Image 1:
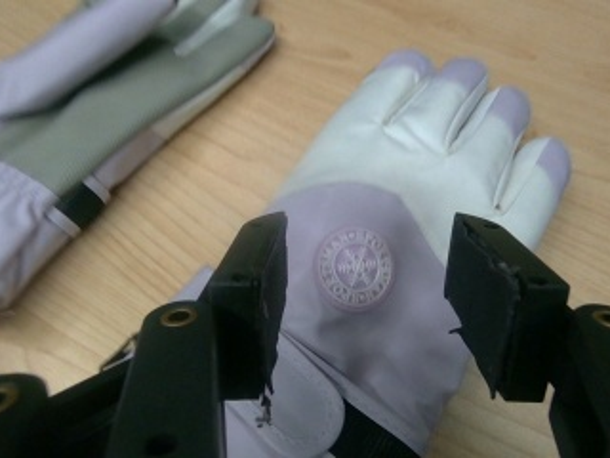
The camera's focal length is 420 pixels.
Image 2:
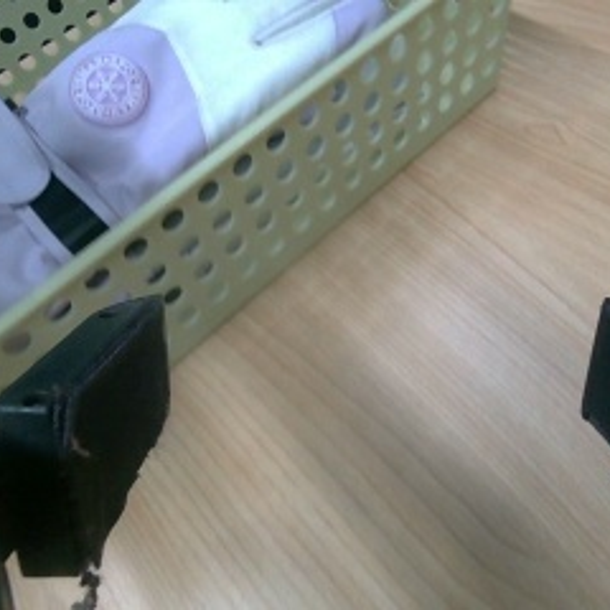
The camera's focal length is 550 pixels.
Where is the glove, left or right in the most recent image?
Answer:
left
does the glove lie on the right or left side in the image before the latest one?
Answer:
left
